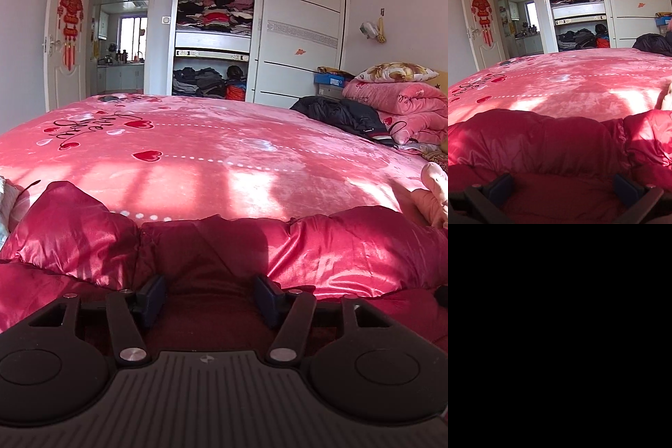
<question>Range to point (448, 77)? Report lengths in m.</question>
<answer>1.99 meters</answer>
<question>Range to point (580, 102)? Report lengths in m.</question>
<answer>0.40 meters</answer>
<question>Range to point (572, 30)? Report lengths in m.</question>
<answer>2.62 meters</answer>
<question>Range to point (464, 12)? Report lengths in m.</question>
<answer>2.13 meters</answer>
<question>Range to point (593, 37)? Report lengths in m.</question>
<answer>2.44 meters</answer>
